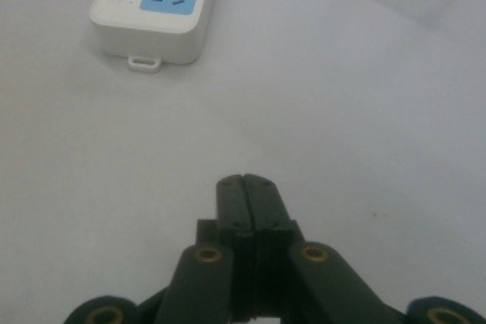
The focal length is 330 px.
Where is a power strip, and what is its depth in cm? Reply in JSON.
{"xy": [149, 30], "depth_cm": 19.8}
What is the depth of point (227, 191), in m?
0.11
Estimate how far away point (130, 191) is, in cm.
18.6
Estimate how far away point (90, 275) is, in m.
0.17
